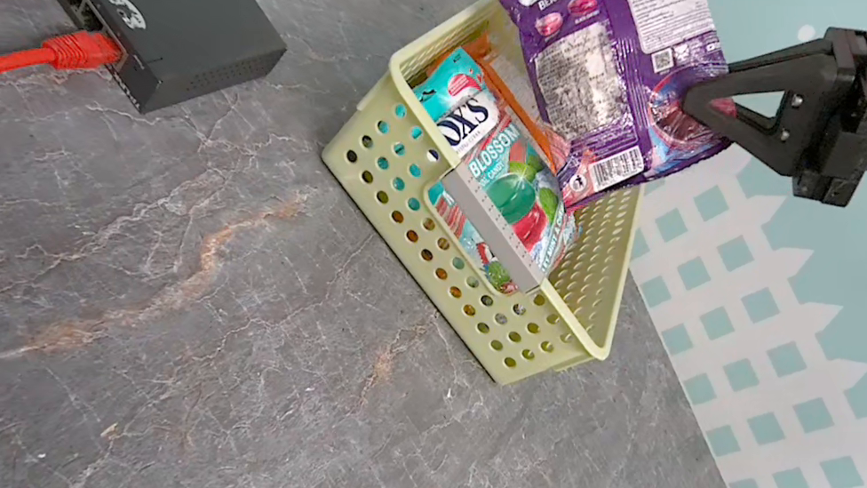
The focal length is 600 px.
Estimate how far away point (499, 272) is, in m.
0.363
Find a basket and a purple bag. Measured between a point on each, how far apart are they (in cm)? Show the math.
Basket: at (544, 328), depth ≈ 37.0 cm
Purple bag: at (608, 6), depth ≈ 38.4 cm
Difference in the image plane ≈ 19.8 cm
Depth difference = 38.4 - 37.0 = 1.4 cm
Distance = √(difference in the image plane² + depth difference²) = √(19.8² + 1.4²) = 19.8 cm
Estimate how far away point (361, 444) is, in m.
0.315
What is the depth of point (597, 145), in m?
0.399
